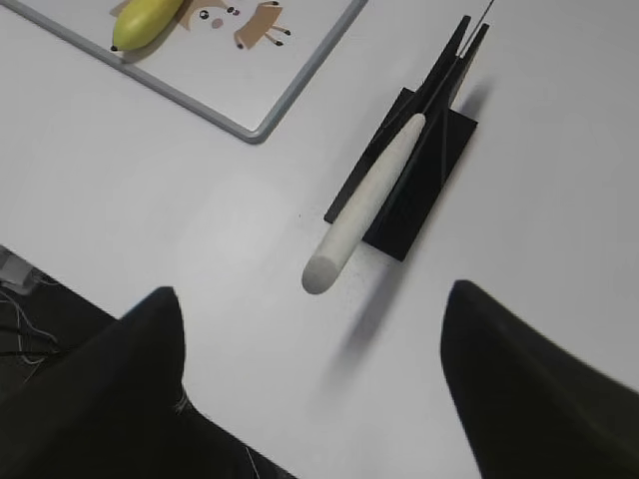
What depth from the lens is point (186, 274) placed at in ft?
1.354

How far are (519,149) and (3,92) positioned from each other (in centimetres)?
48.8

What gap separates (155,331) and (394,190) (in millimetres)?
260

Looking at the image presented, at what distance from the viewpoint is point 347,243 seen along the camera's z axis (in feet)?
0.880

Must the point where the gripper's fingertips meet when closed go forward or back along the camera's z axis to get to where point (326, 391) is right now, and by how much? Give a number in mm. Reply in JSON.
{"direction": "forward", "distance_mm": 262}

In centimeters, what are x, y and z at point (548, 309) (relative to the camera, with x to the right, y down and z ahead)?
(18.7, 7.3, 40.6)

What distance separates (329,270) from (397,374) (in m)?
0.159

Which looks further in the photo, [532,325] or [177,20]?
[177,20]

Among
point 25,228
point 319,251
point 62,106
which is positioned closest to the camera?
point 319,251

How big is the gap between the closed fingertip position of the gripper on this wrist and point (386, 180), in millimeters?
175

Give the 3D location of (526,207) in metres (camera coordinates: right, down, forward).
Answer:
(0.181, -0.012, 0.435)

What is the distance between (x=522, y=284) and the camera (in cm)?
41.2

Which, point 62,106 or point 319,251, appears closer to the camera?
point 319,251

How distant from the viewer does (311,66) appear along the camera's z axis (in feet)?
1.562

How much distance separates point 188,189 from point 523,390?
1.287 feet

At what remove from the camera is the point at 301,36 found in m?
0.487

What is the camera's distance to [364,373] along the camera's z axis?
38.8 cm

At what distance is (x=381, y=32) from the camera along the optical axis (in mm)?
495

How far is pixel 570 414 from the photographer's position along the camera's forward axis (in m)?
0.069

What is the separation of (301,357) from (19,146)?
320 millimetres

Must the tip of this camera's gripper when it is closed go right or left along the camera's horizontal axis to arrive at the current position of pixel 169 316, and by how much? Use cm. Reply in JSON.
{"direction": "left", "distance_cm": 3.2}

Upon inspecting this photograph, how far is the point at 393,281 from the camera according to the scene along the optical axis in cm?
41.3

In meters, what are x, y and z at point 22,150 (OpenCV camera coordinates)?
(-0.272, -0.065, 0.449)

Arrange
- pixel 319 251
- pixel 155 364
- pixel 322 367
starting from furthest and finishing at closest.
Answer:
pixel 322 367 → pixel 319 251 → pixel 155 364

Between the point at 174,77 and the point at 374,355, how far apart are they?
0.317 meters

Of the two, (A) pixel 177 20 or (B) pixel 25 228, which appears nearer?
(B) pixel 25 228

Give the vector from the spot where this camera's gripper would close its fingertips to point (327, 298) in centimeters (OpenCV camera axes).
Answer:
(0.7, 3.9, 28.6)
